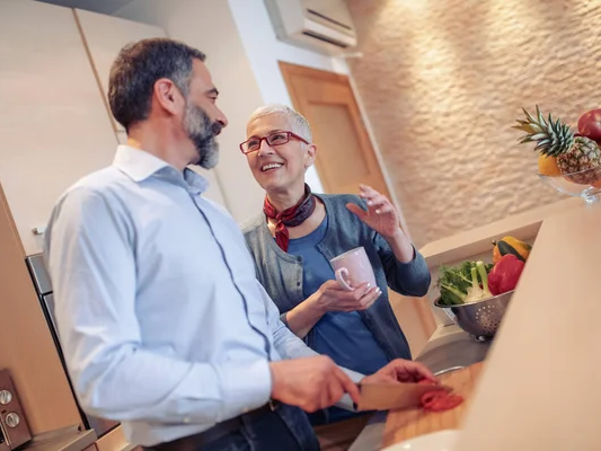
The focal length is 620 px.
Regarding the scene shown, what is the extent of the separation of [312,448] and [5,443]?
1.12 metres

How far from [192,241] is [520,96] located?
9.73 ft

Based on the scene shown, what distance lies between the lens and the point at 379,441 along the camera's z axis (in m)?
0.92

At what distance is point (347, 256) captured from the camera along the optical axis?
113 centimetres

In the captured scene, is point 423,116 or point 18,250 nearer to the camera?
point 18,250

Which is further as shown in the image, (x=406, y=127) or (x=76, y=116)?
(x=406, y=127)

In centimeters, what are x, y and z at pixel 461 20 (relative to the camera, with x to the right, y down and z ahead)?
(90, -115, 347)

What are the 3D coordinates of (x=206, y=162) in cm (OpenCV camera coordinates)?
(-16, -11, 105)

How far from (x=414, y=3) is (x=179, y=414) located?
128 inches

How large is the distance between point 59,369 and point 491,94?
269 cm

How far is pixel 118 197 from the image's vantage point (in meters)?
0.87

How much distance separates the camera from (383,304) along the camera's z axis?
1500mm

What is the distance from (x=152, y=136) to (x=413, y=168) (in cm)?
281

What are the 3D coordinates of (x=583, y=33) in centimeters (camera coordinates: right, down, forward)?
(150, -102, 328)

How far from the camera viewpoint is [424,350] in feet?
4.99

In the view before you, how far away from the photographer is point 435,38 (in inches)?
139

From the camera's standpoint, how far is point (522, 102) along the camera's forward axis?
3430mm

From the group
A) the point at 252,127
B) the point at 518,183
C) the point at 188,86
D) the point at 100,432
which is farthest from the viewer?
the point at 518,183

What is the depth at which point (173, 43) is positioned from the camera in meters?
1.01

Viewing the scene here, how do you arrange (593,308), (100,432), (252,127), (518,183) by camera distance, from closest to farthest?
(593,308) < (252,127) < (100,432) < (518,183)

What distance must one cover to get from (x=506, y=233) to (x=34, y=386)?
1.41 meters

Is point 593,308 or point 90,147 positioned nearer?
point 593,308

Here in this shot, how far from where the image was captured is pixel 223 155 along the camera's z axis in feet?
8.28
